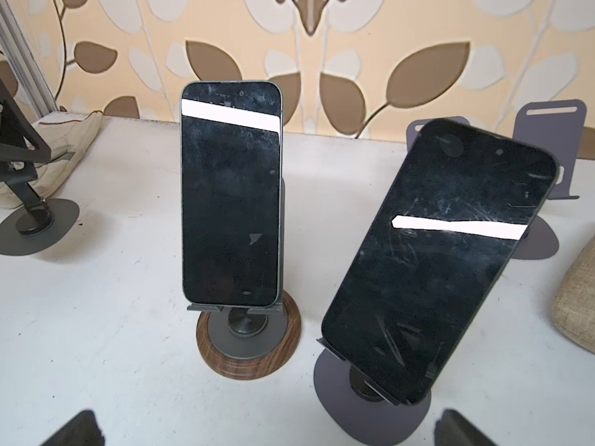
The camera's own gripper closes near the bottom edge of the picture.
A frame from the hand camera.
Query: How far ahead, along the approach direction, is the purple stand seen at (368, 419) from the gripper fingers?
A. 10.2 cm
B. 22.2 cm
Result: A.
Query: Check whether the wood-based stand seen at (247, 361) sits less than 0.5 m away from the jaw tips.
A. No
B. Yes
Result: B.
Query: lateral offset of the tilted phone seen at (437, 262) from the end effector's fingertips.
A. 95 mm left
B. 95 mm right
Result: B.
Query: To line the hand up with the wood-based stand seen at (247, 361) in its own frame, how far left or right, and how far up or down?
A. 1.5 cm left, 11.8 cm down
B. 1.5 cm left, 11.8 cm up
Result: A.
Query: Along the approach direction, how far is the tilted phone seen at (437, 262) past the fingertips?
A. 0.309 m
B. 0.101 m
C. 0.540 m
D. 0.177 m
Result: B.
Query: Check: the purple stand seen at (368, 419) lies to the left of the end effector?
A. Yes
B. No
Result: B.
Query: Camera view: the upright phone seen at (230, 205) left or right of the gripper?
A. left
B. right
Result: A.
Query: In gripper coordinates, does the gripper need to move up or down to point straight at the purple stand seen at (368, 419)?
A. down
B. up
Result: A.
